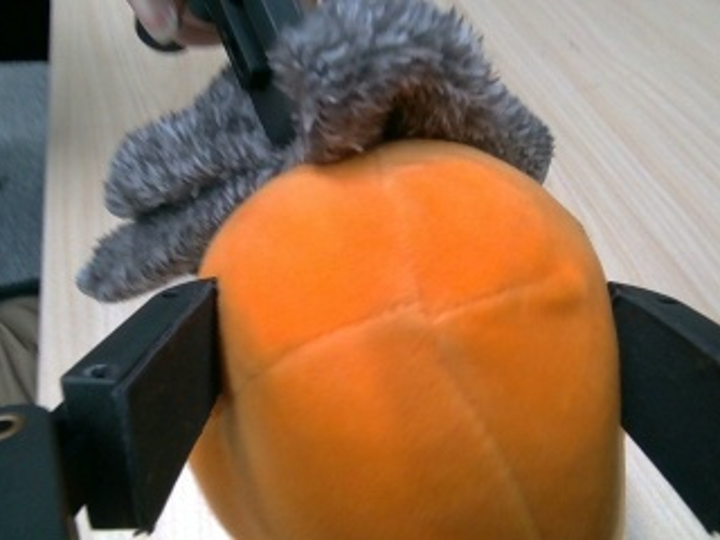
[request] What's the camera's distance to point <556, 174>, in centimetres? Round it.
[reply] The depth is 27 centimetres.
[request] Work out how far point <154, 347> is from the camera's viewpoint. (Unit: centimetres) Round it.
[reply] 7 centimetres.
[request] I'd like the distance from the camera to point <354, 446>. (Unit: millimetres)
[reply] 70 millimetres.
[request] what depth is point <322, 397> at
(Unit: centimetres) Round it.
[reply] It's about 7 centimetres away.
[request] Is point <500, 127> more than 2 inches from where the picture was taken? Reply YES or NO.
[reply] YES
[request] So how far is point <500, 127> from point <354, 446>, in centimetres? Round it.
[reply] They're about 8 centimetres apart.
